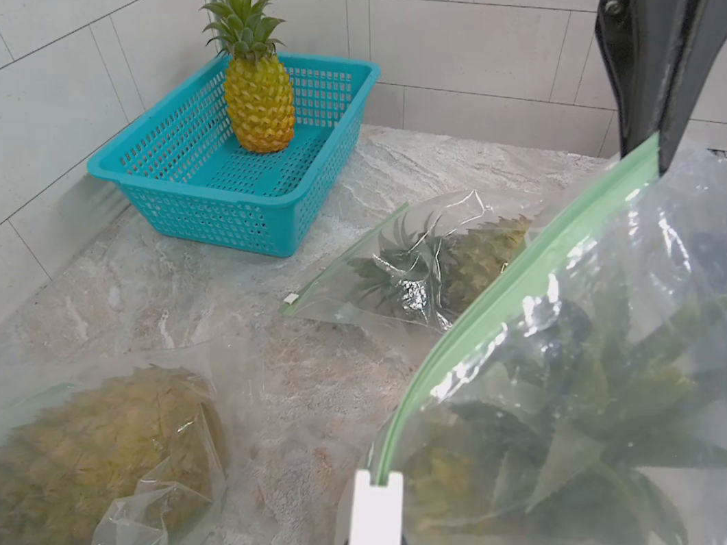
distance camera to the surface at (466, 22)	67.8 cm
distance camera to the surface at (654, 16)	14.2 cm
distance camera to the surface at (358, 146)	72.8 cm
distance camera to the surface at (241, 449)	39.2 cm
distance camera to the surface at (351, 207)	62.1 cm
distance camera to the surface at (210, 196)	47.7 cm
